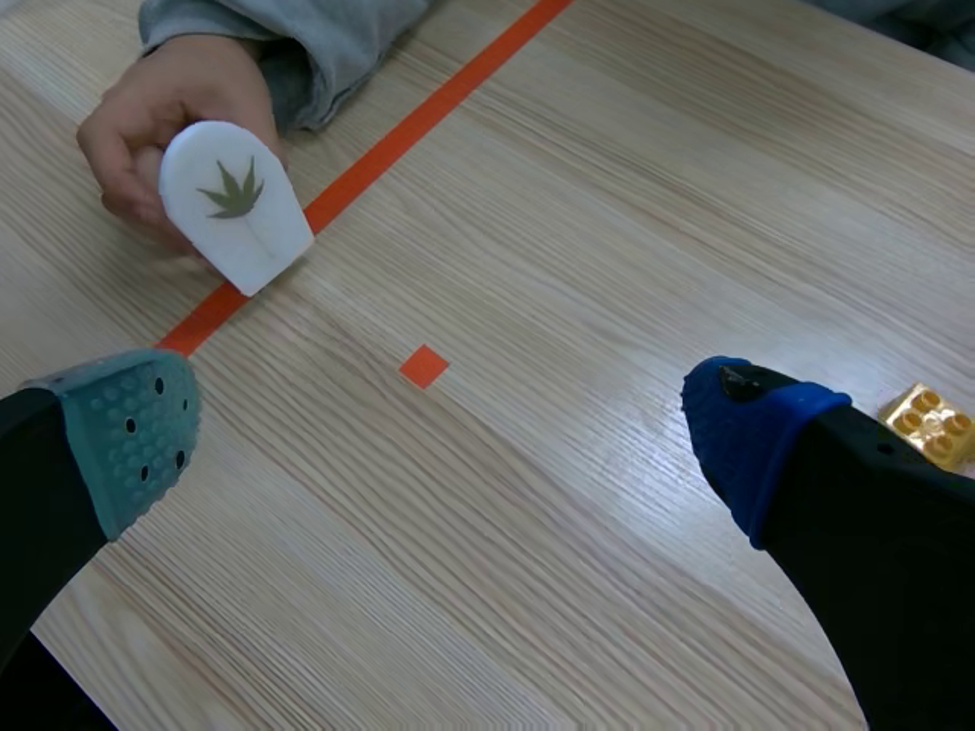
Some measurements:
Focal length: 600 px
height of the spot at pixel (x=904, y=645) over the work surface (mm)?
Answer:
226
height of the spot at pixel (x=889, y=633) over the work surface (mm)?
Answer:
224
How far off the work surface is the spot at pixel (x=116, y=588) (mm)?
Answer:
0
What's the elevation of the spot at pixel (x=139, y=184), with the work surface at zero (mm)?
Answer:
72
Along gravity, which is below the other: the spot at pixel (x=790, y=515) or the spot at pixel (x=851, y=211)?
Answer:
spot at pixel (x=851, y=211)
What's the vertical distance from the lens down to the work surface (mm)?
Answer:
303
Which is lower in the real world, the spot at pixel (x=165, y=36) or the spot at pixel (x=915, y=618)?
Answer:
spot at pixel (x=165, y=36)
